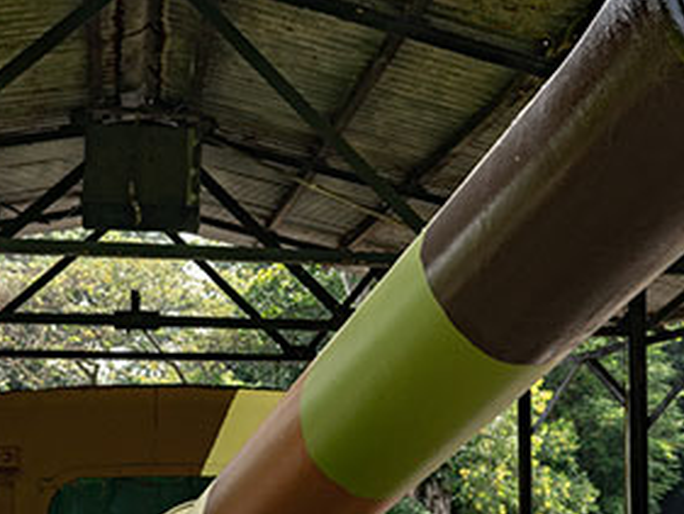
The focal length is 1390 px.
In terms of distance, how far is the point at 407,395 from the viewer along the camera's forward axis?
1603 mm

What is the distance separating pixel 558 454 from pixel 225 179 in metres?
19.6

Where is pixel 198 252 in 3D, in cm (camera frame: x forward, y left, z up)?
(609, 61, 2)

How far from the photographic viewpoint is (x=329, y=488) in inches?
71.2

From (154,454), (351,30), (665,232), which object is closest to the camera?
(665,232)

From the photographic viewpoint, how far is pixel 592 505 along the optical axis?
29.6 metres

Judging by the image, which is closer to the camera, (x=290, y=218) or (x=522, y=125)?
(x=522, y=125)

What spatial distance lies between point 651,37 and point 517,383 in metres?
0.53

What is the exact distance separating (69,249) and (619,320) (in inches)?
135

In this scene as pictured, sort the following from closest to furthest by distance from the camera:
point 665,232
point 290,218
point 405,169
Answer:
point 665,232 < point 405,169 < point 290,218

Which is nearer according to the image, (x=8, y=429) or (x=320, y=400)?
(x=320, y=400)

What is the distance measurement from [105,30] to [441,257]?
19.8 ft

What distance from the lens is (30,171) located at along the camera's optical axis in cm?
980

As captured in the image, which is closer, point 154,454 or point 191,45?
point 154,454

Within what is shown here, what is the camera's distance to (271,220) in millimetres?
10630

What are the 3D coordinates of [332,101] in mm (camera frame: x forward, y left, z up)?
(7544, 47, 831)

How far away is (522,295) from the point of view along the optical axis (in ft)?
4.67

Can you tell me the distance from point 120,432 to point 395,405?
95.0 inches

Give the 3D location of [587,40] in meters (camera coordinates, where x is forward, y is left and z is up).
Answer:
(1.27, -0.22, 0.20)

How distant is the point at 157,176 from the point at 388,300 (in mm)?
6451

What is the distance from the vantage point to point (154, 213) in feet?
25.7

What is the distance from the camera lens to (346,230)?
10.7 meters

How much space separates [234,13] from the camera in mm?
6715
